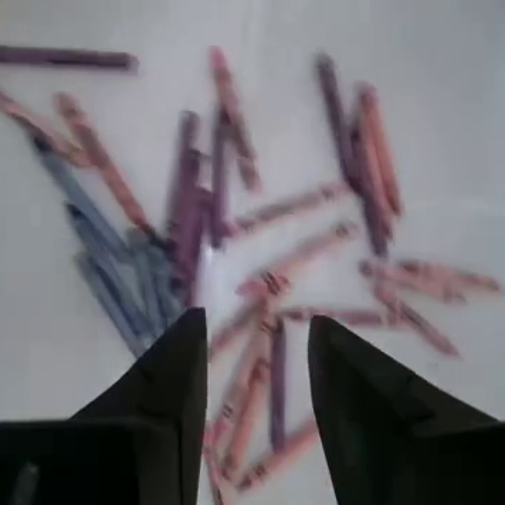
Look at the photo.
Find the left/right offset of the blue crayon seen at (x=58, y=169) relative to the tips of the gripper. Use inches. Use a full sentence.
The side offset from the fingertips to the blue crayon seen at (x=58, y=169) works out to 4.1 in left.
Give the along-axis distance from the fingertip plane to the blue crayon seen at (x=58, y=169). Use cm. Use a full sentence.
The fingertips would draw even with the blue crayon seen at (x=58, y=169) after a forward move of 17.7 cm.
